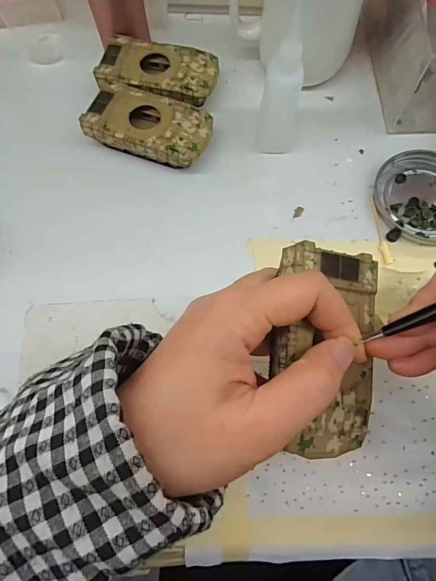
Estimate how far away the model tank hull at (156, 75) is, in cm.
31.3
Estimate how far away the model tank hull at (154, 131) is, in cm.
29.3
